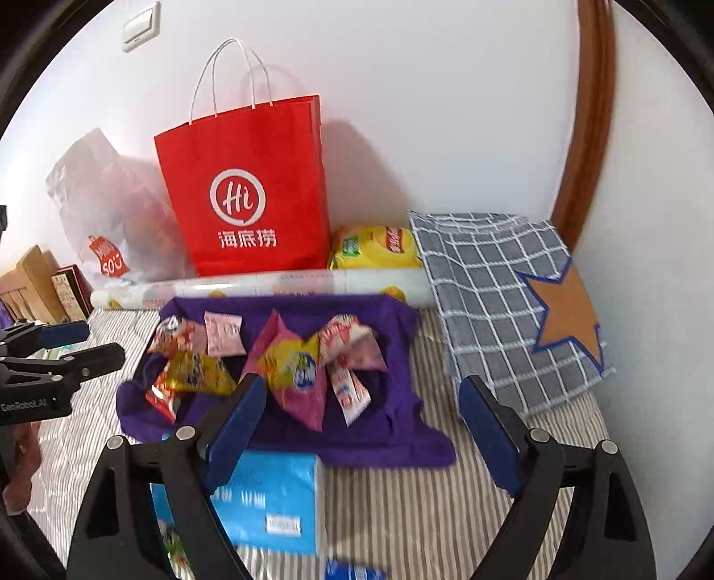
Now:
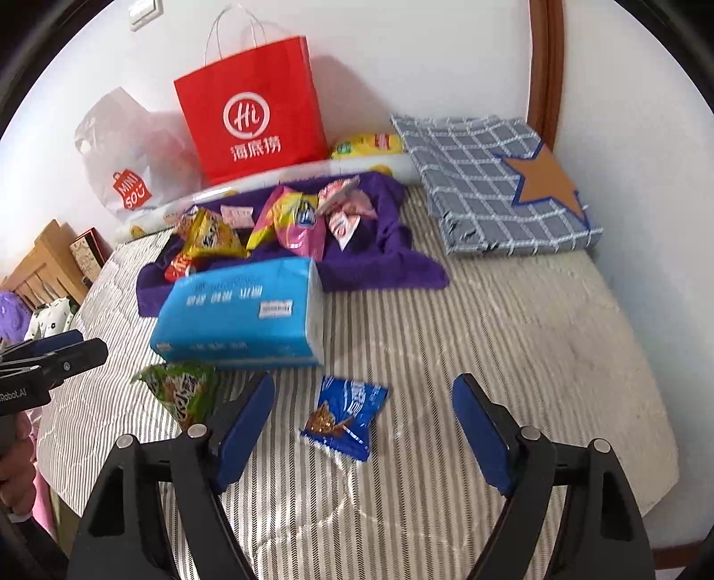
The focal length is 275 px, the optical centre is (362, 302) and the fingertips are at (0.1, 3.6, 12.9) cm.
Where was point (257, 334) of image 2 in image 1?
[267, 545]
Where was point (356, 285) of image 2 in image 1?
[359, 465]
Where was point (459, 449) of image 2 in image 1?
out of view
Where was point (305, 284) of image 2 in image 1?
[311, 496]
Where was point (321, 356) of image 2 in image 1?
[325, 543]
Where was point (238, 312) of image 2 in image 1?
[242, 519]
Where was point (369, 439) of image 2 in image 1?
out of view
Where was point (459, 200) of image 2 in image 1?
[480, 362]
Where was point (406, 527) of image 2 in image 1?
out of view
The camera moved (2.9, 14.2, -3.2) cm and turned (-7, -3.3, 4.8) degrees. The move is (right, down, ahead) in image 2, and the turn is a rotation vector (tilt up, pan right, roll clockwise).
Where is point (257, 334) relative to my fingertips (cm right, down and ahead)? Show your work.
In image 1: (267, 545)
Lens distortion: too large to triangulate
Estimated depth ≈ 18.8 cm
Right of the camera ≈ -7.6 cm
Down from the camera ≈ 2.3 cm
Offset = (right, down, depth) - fingertips = (-7.6, 2.3, 18.8) - (0.1, 3.6, 12.9) = (-7.7, -1.3, 5.9) cm
Would the fingertips close on that exact spot? no
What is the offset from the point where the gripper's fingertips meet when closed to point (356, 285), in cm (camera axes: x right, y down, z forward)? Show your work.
In image 1: (359, 465)
Lens distortion: too large to triangulate
Estimated depth ≈ 27.5 cm
Right of the camera = (x - centre x) × depth / focal length = (356 - 362) × 27.5 / 275 = -0.6 cm
Down from the camera = (y - centre y) × depth / focal length = (285 - 302) × 27.5 / 275 = -1.7 cm
Offset = (right, down, depth) - fingertips = (-0.6, -1.7, 27.5) - (0.1, 3.6, 12.9) = (-0.7, -5.3, 14.6) cm
Would the fingertips close on that exact spot? no
